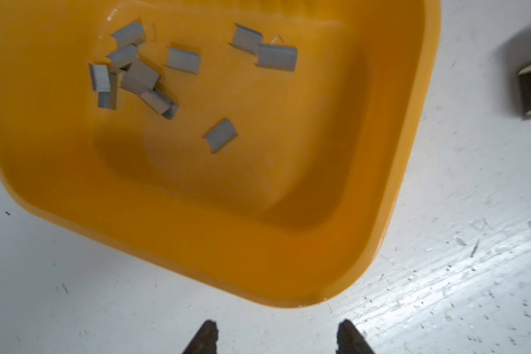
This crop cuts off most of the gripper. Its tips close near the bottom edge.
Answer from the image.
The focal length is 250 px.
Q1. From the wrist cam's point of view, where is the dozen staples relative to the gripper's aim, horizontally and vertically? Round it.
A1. 6 cm to the left, 8 cm up

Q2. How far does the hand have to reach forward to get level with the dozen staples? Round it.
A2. approximately 14 cm

